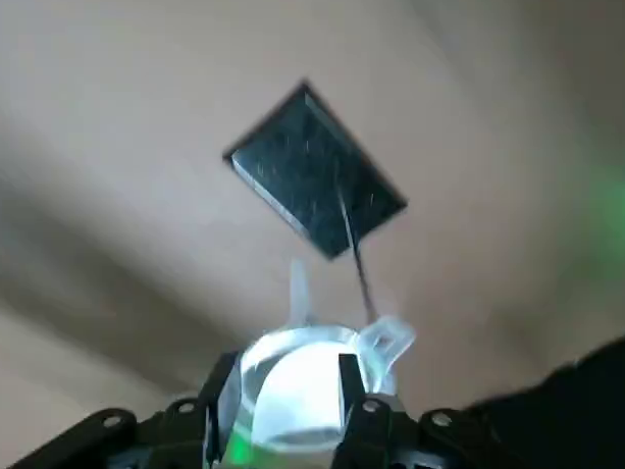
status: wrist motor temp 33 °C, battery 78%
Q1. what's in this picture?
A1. A blurry wrist-cam view of black gripper fingers around a clear round object with a bright white middle, with a dark flat rectangular item on a pale surface beyond.

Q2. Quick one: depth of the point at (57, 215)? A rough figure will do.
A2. The distance between the lens and the point at (57, 215) is 51cm.

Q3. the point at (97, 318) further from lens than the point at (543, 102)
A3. yes

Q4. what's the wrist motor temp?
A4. 33 °C

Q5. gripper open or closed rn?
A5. Partly open, fingers apart

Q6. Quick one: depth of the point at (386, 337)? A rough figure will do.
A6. Relative to the camera, the point at (386, 337) sits at a depth of 19cm.

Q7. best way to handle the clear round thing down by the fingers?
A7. Grip it gently by the sides and keep it level in case there's something loose inside.

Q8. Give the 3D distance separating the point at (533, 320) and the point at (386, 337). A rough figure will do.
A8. The point at (386, 337) lies at a distance from the point at (533, 320) of about 59cm.

